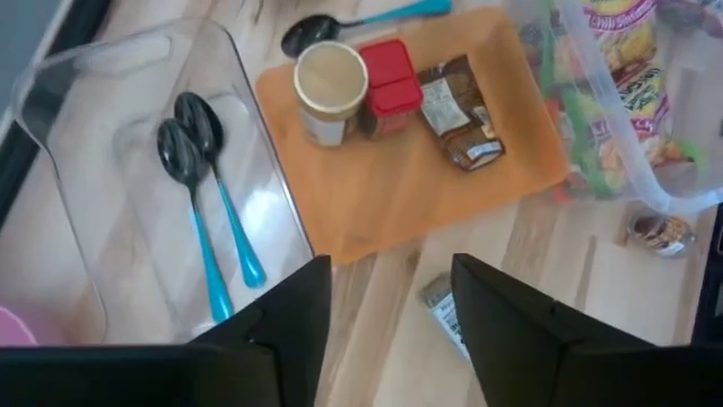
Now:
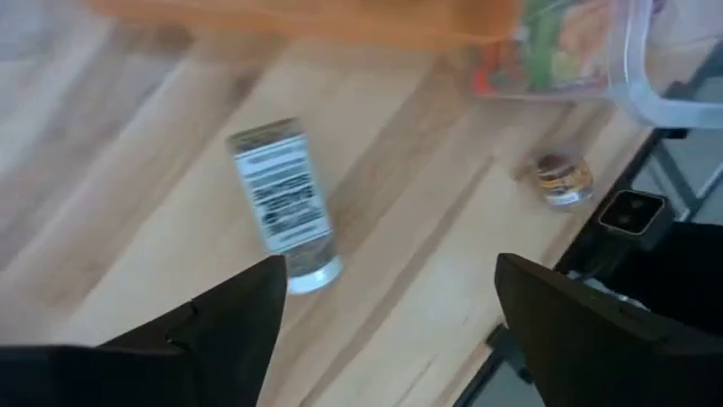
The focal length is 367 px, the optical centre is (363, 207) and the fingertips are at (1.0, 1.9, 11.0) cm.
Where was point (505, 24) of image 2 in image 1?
[562, 168]
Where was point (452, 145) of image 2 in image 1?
[559, 242]
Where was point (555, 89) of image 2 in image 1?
[614, 195]
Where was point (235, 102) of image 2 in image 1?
[411, 271]
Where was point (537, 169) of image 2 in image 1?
[635, 234]
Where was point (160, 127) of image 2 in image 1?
[376, 303]
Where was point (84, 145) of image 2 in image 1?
[342, 329]
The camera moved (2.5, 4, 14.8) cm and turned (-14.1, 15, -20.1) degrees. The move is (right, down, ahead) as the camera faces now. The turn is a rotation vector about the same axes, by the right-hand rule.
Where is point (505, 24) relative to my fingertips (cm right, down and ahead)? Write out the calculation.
In image 1: (562, 168)
Lens distortion: small
Without the rotation = (562, 168) rotated by (14.1, -15, 20.1) degrees = (473, 135)
Parallax in y = 135 - 24 = 111 px
Pixels from centre = 135 - 207 = -72 px
Depth = (focal length · move down - pixels from centre · move ahead) / parallax = (367 · 4 - (-72) · 14.8) / 111 = (1468 - (-1065.6)) / 111 = 2533.6 / 111 = 22.8 cm
Right of the camera ≈ 9.0 cm
Down from the camera ≈ -11.4 cm
Offset = (right, down, depth) - fingertips = (9.0, -11.4, 22.8) - (1.0, 1.9, 11.0) = (8.0, -13.3, 11.8) cm
Between the fingers? no
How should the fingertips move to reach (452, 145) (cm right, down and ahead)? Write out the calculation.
In image 1: (559, 242)
Lens distortion: small
Without the rotation = (559, 242) rotated by (14.1, -15, 20.1) degrees = (442, 197)
Parallax in y = 197 - 145 = 52 px
Pixels from centre = 197 - 207 = -10 px
Depth = (focal length · move down - pixels from centre · move ahead) / parallax = (367 · 4 - (-10) · 14.8) / 52 = (1468 - (-148)) / 52 = 1616 / 52 = 31.1 cm
Right of the camera = (x - centre x) · depth / focal length = (452 - 363) · 31.1 / 367 = 7.5 cm
Down from the camera = (y - centre y) · depth / focal length = (145 - 207) · 31.1 / 367 = -5.3 cm
Offset = (right, down, depth) - fingertips = (7.5, -5.3, 31.1) - (1.0, 1.9, 11.0) = (6.5, -7.2, 20.1) cm
Between the fingers? no
